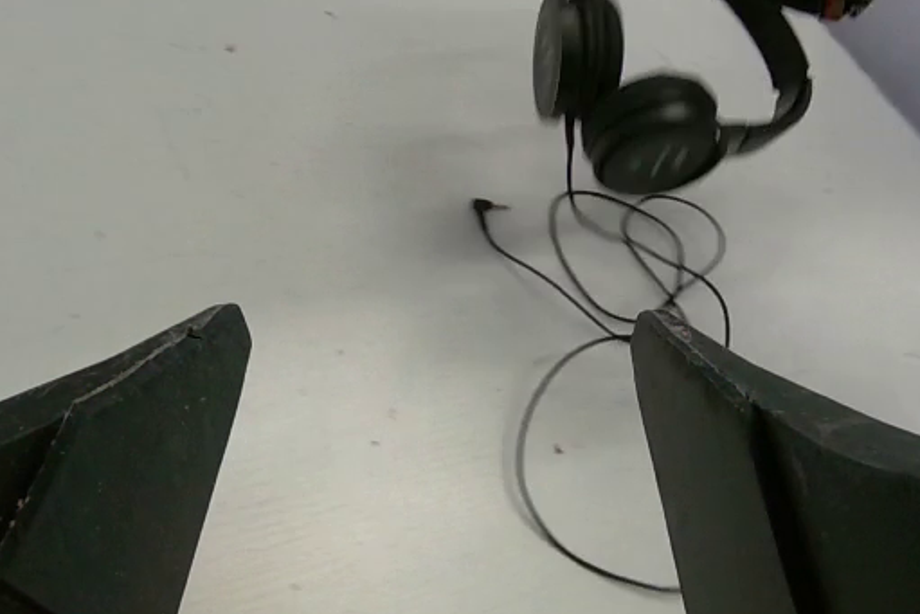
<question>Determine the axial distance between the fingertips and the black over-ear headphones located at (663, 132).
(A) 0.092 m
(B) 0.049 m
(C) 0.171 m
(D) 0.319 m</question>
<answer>C</answer>
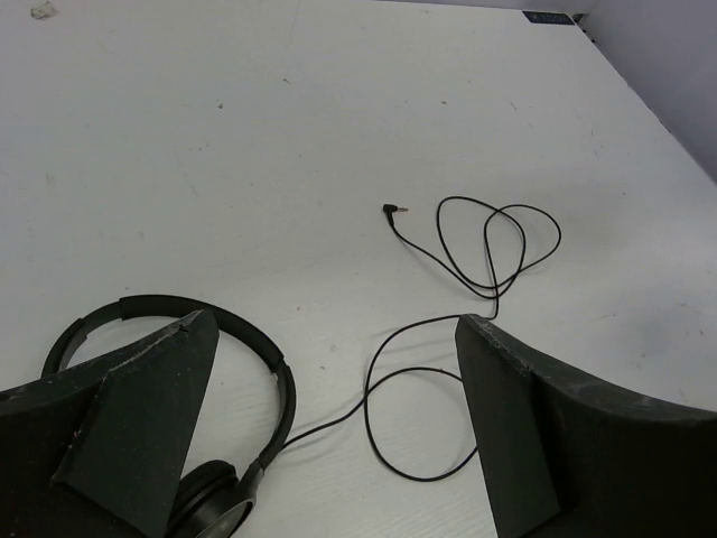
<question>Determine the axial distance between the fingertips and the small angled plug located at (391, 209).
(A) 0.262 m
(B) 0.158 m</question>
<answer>A</answer>
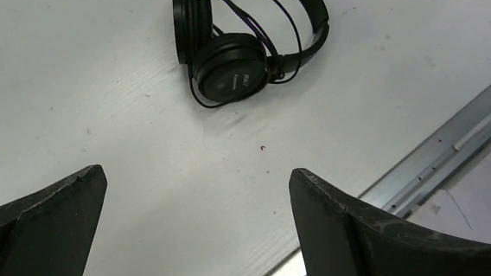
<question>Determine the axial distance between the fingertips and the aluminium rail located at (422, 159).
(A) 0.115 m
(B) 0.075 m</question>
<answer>A</answer>
